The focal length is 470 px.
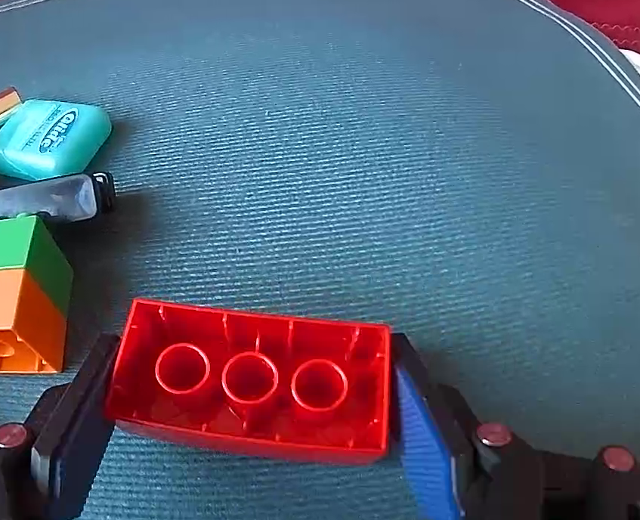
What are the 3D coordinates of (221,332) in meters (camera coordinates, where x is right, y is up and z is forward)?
(-0.023, -0.018, 0.108)

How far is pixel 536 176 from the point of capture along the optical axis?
0.589ft

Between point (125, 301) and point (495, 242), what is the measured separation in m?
0.127

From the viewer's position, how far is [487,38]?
0.255 metres

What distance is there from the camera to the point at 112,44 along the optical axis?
0.238 metres

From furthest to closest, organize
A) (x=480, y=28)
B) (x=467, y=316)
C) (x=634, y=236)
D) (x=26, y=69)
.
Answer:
1. (x=480, y=28)
2. (x=26, y=69)
3. (x=634, y=236)
4. (x=467, y=316)

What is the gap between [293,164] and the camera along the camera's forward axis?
0.177 metres

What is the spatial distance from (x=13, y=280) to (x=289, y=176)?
105 millimetres

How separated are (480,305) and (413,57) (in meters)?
0.152

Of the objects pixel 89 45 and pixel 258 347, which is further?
pixel 89 45

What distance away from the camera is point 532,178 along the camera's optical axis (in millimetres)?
179

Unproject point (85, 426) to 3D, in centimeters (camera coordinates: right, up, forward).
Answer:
(-4.6, -3.5, 8.1)

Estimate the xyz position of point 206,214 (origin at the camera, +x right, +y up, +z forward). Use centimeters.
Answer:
(-4.0, 1.6, 16.0)

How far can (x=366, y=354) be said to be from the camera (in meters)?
0.110

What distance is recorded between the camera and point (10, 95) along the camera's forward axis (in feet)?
0.557

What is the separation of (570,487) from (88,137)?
0.190m

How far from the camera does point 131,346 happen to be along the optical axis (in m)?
0.102

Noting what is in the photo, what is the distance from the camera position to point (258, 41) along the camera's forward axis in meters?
0.237

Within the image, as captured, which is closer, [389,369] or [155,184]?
[389,369]

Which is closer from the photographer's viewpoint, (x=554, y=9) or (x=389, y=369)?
(x=389, y=369)

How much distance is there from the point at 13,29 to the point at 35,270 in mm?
281

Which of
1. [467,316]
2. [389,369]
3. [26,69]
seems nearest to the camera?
[389,369]

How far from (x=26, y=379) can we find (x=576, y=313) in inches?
7.01
